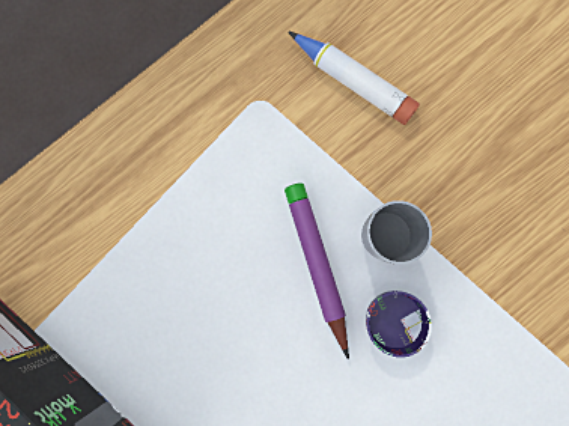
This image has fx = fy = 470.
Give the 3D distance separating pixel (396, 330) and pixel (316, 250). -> 6 cm
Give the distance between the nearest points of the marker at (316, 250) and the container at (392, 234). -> 2 cm
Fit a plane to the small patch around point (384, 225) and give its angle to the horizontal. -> 0 deg
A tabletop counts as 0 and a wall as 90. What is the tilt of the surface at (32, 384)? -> 90 deg
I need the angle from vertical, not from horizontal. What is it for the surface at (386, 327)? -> 90 deg
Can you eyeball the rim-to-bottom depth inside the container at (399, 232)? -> 4 cm
